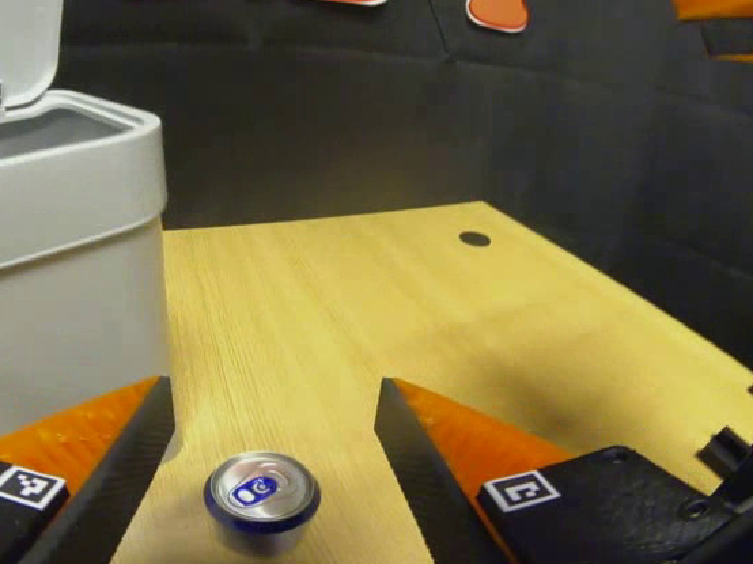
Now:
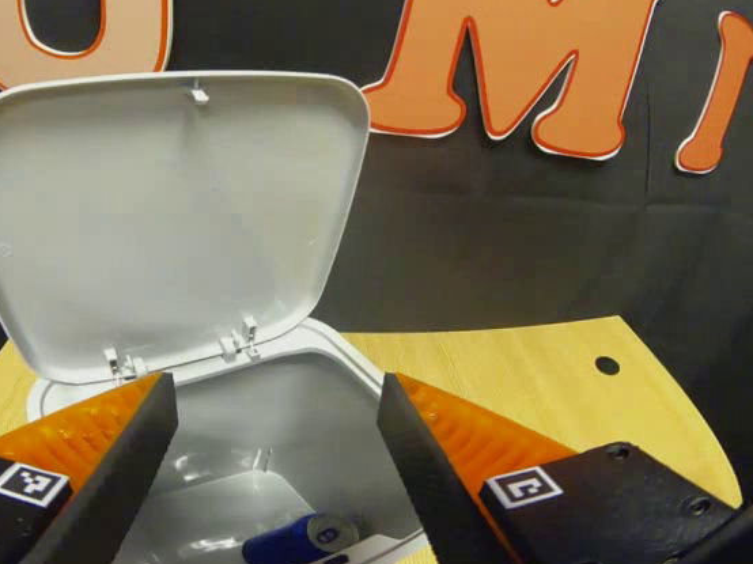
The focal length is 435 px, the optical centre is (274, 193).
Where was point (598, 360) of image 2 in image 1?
[463, 235]
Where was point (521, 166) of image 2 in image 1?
[289, 14]
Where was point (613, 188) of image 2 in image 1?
[401, 39]
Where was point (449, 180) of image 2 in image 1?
[221, 30]
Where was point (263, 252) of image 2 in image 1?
[3, 20]
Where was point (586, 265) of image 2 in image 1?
[408, 127]
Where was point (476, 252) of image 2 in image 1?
[272, 109]
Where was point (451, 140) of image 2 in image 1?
out of view
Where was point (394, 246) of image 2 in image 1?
[186, 107]
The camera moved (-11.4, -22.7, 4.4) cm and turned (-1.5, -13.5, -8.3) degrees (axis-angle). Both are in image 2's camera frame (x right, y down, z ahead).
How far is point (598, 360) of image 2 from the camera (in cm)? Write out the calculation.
Match in image 1: (463, 235)
Lens distortion: too large to triangulate
Depth by eye ≈ 56.9 cm
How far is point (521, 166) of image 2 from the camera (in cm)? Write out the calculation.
Match in image 1: (289, 14)
Lens distortion: too large to triangulate
Depth by eye ≈ 45.2 cm
